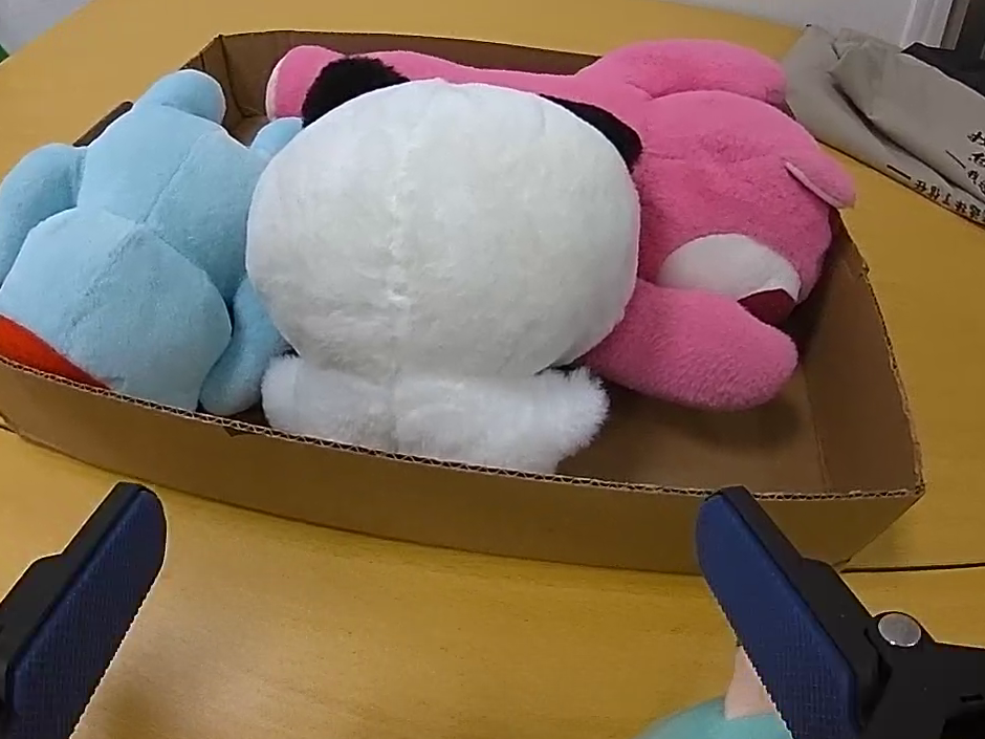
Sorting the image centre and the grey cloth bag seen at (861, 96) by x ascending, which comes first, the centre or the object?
the centre
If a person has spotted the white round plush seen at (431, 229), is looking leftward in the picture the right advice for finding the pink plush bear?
no
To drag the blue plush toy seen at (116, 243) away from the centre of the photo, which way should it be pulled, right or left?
left
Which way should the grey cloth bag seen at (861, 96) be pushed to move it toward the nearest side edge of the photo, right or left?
right
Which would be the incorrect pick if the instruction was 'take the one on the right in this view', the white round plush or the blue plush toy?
the blue plush toy
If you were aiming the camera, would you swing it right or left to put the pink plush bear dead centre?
right
